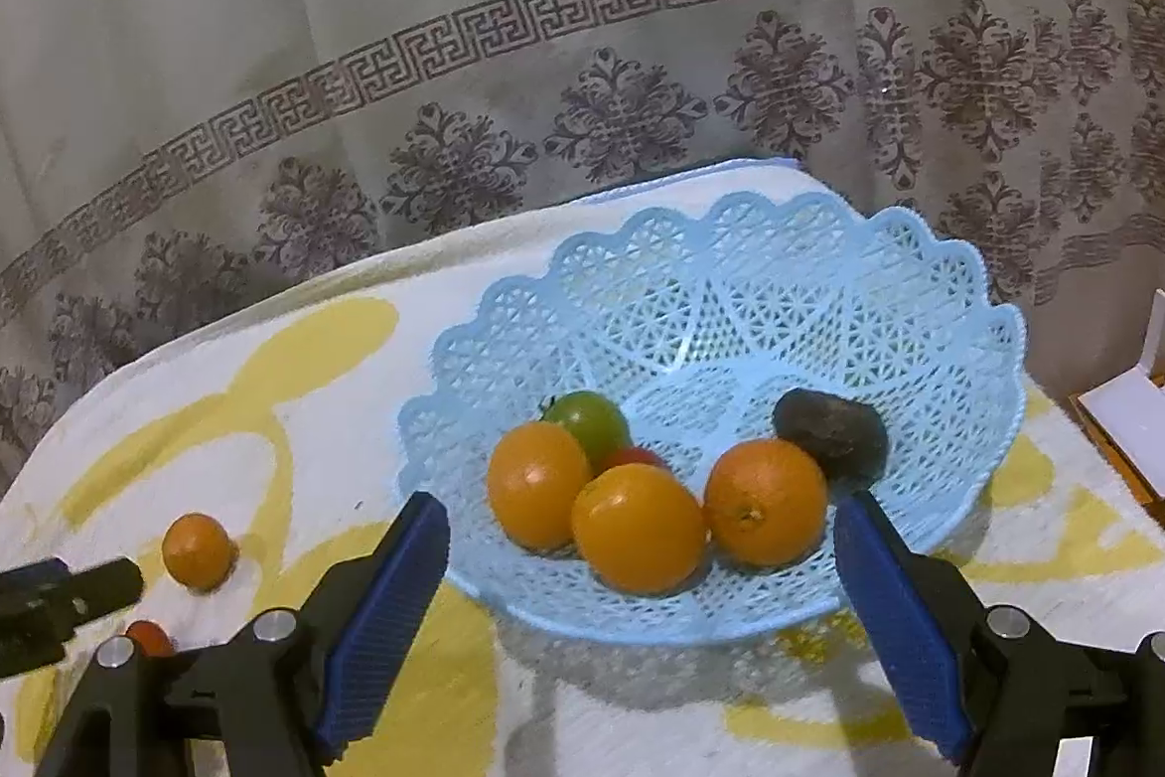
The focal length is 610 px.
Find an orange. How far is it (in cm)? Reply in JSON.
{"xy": [640, 527], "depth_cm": 16.6}
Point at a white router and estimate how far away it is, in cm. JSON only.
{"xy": [1147, 446], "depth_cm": 61.3}
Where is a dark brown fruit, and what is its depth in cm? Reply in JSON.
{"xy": [838, 433], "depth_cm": 18.6}
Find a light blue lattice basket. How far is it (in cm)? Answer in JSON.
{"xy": [678, 316], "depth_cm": 28.7}
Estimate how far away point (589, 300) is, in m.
0.284
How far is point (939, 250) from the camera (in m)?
0.211
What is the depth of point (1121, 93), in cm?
54.1
